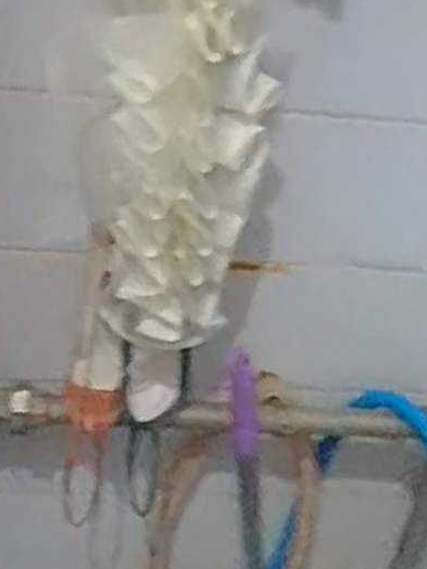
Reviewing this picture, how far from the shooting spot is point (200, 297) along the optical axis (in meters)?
0.713

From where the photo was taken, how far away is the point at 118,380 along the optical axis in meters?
0.760

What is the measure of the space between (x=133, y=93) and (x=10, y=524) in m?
0.544

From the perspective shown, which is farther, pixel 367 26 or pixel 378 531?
pixel 378 531

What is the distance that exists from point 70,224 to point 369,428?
1.117 ft

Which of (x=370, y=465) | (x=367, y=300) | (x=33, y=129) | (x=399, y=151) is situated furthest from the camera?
(x=370, y=465)

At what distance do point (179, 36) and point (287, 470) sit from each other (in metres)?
0.518

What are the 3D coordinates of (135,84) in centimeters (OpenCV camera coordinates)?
(-5.4, -13.8, 58.8)

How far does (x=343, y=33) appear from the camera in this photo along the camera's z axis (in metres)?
0.674

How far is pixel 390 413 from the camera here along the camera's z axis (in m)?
0.825

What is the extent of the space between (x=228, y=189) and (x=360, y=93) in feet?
0.534

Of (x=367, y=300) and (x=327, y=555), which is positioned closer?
(x=367, y=300)

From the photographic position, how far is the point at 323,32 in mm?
669

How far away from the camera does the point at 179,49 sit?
60.4 centimetres

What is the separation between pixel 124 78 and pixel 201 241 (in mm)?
148

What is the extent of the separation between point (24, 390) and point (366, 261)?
333 millimetres

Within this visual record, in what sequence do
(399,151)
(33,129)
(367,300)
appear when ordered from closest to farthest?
(33,129) → (399,151) → (367,300)

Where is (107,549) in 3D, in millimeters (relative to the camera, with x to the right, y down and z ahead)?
(-115, 286, 969)

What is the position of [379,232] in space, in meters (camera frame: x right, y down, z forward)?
(0.154, -0.048, 0.801)

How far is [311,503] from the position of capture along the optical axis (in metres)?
0.967

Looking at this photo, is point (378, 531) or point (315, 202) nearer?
point (315, 202)

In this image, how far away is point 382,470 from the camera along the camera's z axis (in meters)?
0.938

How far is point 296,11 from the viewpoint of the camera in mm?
641
